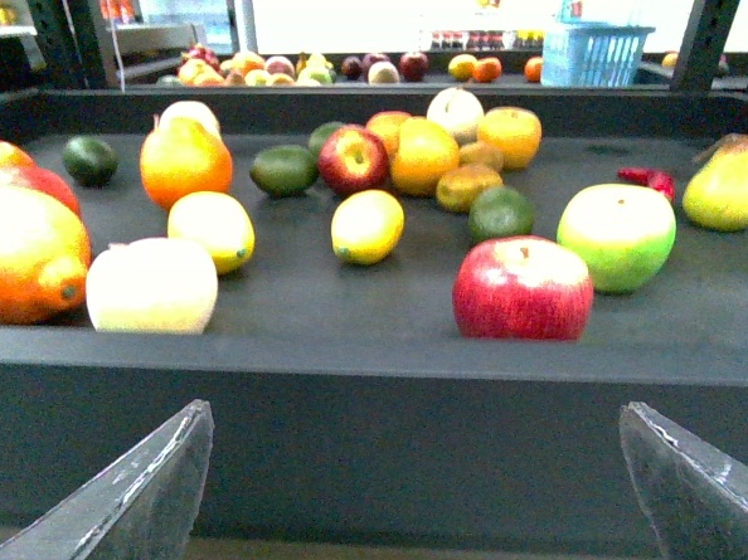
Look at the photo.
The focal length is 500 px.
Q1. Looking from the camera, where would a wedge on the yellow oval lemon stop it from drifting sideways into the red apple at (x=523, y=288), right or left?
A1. Right

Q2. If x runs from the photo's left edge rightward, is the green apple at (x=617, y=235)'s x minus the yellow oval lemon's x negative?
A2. No

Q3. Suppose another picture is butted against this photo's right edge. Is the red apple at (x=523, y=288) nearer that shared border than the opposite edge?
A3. Yes

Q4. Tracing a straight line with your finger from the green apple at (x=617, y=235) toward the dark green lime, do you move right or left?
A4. Left

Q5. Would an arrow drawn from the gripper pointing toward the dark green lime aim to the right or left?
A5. Right

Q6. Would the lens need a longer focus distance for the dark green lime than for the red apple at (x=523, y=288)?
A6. Yes

